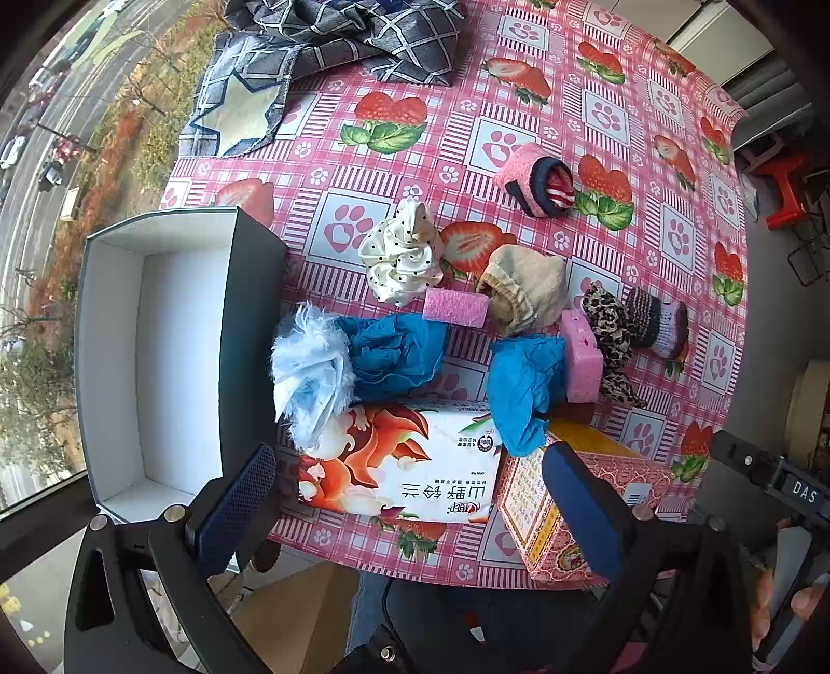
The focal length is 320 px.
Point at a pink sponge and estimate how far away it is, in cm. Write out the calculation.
Pixel: (456, 307)
Edges: (424, 302), (486, 312)
Size in pixels = √((486 − 424)² + (312 − 302)²) = 63 px
True size ≈ 4.1 cm
Depth = focal length × true size ÷ size in pixels = 320 × 4.1 ÷ 63 = 20.8 cm
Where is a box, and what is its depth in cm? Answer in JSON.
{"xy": [551, 556], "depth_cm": 13.7}
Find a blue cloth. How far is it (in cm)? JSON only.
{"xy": [525, 380], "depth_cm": 19.2}
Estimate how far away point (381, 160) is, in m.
0.265
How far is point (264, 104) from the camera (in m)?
0.243
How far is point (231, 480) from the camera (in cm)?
7.7
